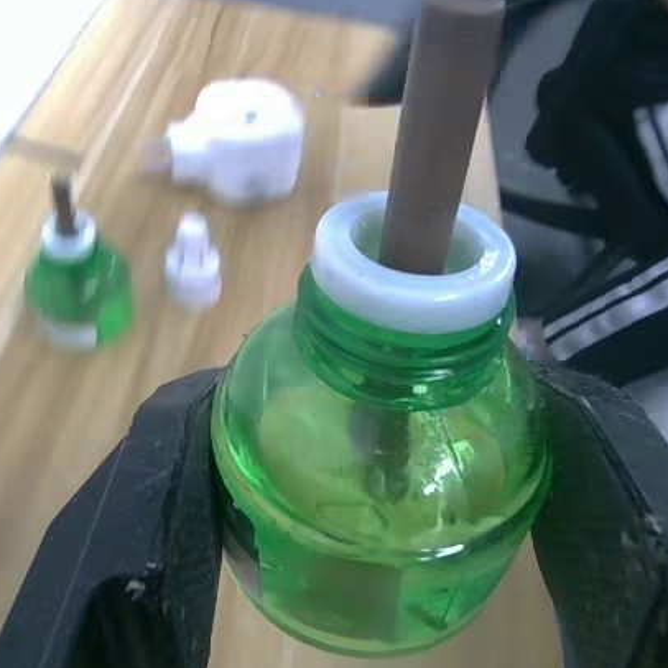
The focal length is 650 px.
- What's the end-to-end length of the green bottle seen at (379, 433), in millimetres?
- 58mm.
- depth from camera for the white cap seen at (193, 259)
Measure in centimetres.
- 29.4cm.
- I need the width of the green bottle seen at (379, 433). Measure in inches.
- 1.6in.
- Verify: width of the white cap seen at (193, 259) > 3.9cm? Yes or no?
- No.
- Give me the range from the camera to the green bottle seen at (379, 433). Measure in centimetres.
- 7.1cm.
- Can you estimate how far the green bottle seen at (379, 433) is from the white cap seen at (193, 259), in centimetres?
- 23.6cm.
